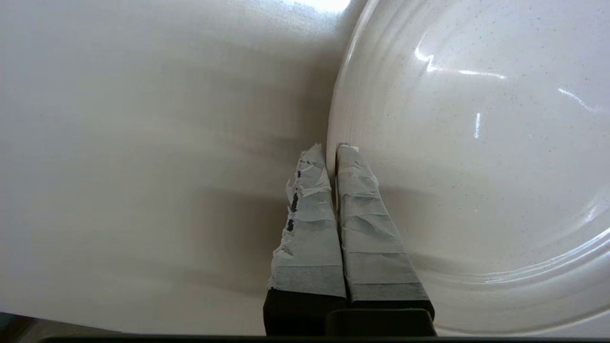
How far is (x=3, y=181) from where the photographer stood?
15.6 centimetres
